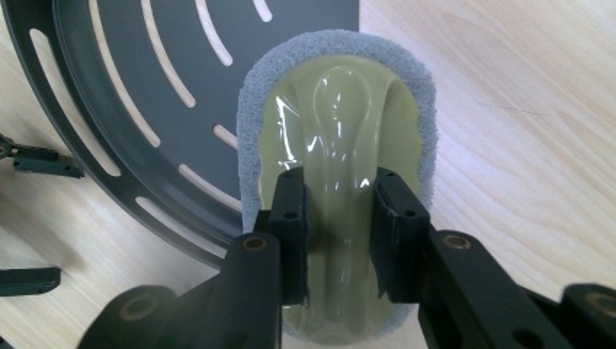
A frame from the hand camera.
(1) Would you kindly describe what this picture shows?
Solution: A black robot gripper is positioned around the olive-green handle of a grey scrubbing sponge, beside a dark slotted round object on a pale wood-grain surface.
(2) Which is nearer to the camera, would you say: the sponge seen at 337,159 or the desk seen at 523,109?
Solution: That's the sponge.
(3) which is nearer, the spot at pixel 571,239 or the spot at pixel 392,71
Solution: The spot at pixel 392,71, by the look of it.
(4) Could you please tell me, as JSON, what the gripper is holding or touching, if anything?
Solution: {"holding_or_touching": "green-handled scrubbing sponge"}
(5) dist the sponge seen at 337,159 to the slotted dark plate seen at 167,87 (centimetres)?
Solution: My estimate is 18.8 centimeters.
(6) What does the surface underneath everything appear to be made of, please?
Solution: Light wood or wood-look laminate
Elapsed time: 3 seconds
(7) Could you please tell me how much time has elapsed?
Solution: 3 seconds
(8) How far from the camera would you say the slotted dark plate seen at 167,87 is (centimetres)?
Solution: Roughly 23.2 centimeters.
